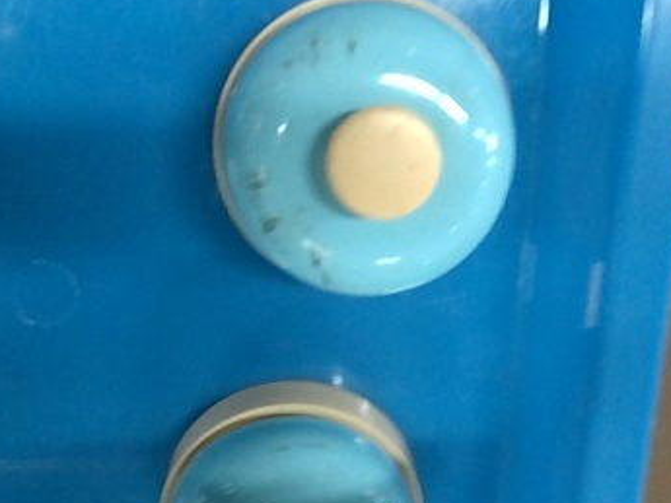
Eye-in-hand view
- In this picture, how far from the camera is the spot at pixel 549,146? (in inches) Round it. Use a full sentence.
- Relative to the camera, the spot at pixel 549,146 sits at a depth of 7 inches.
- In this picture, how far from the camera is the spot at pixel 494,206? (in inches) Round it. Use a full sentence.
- Relative to the camera, the spot at pixel 494,206 sits at a depth of 6 inches.
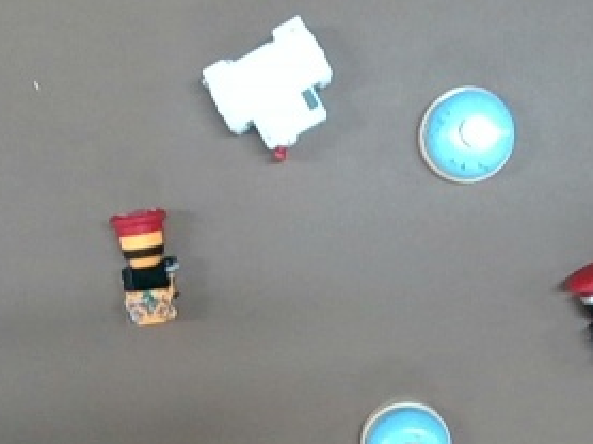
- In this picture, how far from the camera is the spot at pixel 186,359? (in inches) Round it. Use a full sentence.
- Relative to the camera, the spot at pixel 186,359 sits at a depth of 23 inches.
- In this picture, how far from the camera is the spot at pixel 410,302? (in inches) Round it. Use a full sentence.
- Relative to the camera, the spot at pixel 410,302 sits at a depth of 23 inches.
